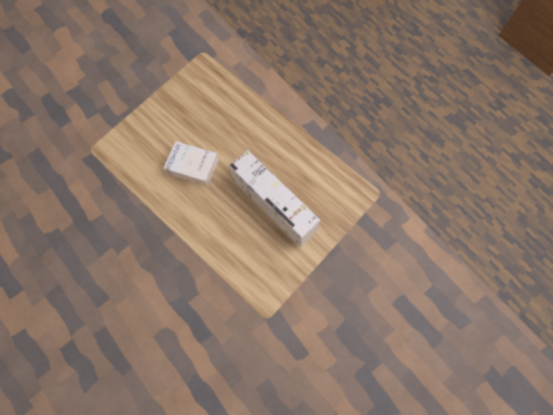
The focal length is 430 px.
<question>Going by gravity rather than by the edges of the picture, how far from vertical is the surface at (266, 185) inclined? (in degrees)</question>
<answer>90</answer>
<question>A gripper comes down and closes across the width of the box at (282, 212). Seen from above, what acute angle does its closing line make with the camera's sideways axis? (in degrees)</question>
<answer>40</answer>
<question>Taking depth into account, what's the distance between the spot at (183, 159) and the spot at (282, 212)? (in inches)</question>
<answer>7.0</answer>
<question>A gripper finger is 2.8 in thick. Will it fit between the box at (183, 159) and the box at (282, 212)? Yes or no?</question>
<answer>no</answer>
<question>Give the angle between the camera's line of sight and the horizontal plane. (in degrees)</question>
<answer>71</answer>
